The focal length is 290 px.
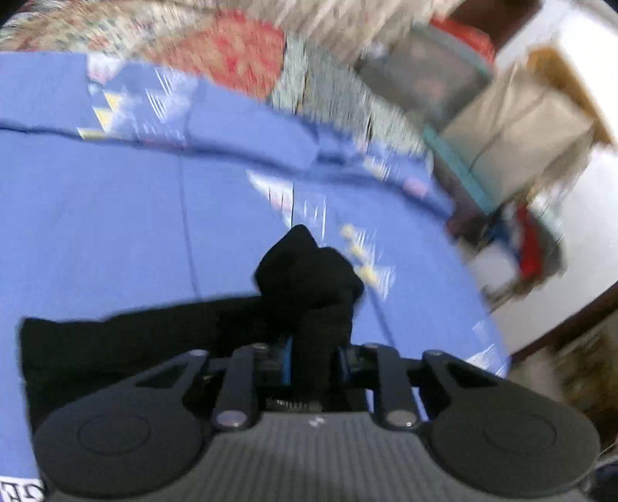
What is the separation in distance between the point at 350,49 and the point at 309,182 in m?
1.01

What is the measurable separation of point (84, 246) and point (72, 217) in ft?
0.14

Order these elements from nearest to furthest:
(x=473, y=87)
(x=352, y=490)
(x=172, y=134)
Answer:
1. (x=352, y=490)
2. (x=172, y=134)
3. (x=473, y=87)

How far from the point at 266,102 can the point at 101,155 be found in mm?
316

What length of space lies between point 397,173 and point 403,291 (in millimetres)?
352

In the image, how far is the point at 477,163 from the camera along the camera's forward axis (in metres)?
0.72

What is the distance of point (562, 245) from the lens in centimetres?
54.9

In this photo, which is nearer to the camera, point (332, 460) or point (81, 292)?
point (332, 460)

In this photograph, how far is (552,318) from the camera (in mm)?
1154

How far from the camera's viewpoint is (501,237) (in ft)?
2.26

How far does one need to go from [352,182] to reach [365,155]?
0.10 meters

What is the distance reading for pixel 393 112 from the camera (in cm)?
84.9

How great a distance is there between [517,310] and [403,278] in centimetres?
126.6

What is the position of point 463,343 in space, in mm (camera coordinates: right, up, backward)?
(274, -145, -477)

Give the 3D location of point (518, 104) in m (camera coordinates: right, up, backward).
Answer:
(0.588, 0.473, -0.588)

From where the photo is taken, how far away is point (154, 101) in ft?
1.11

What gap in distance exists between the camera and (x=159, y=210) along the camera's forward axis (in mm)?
299

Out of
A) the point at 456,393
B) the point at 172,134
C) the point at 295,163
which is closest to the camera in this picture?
the point at 456,393

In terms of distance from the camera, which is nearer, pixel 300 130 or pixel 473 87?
pixel 300 130

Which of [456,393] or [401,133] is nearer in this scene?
[456,393]

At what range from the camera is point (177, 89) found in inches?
14.03

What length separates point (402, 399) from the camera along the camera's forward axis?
0.215 ft

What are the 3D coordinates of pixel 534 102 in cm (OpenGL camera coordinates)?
(62.7, 46.8, -54.8)
